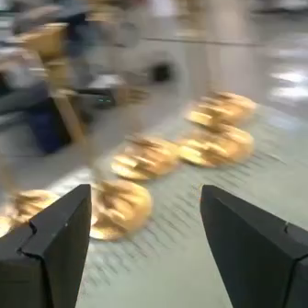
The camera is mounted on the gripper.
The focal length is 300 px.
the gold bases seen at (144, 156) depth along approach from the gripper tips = 7 inches
